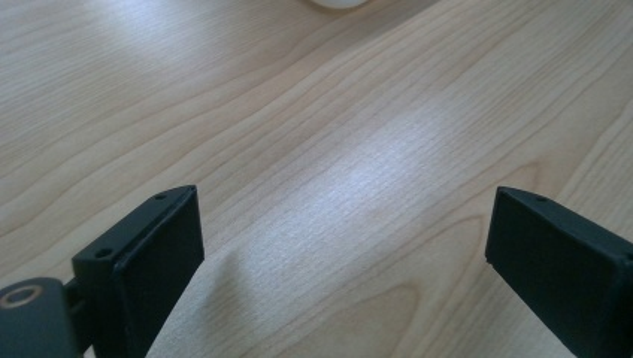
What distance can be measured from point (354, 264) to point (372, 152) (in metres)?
0.050

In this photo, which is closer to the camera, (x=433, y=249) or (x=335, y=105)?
(x=433, y=249)

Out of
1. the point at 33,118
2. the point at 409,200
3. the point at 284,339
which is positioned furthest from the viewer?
the point at 33,118

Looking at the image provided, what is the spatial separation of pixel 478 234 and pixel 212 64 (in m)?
0.150

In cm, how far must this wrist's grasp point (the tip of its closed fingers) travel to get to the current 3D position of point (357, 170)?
2.8

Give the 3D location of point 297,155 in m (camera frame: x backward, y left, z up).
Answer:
(-0.142, 0.008, 0.010)

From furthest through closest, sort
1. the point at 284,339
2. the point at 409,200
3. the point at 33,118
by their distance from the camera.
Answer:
the point at 33,118 > the point at 409,200 > the point at 284,339

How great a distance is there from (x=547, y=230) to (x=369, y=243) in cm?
6.0

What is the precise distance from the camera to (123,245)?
0.062 meters

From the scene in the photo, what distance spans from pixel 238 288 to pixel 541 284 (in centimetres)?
9.0

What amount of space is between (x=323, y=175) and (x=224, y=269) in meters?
0.054

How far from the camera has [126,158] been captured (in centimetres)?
14.2

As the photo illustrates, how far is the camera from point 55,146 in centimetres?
14.6

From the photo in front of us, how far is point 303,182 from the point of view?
0.135 metres

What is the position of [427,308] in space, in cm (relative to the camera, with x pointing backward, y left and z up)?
(-11.0, -3.8, -4.4)

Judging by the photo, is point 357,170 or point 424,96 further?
point 424,96

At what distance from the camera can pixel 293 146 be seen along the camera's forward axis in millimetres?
144

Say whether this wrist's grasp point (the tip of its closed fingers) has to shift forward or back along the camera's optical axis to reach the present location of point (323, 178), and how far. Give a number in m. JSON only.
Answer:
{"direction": "forward", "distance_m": 0.023}

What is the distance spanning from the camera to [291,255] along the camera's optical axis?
0.393 feet

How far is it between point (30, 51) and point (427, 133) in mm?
216

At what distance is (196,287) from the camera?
0.376 feet

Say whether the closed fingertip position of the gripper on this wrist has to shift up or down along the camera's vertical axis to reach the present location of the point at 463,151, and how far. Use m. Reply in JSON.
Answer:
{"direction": "up", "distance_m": 0.020}

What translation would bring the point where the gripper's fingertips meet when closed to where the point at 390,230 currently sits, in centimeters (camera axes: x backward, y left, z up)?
(-1.1, -1.9, -1.2)

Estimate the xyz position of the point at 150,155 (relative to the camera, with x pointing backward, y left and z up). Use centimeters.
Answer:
(-14.3, 7.4, 1.0)

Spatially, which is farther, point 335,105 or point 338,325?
point 335,105

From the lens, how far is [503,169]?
138mm

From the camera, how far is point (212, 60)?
173 millimetres
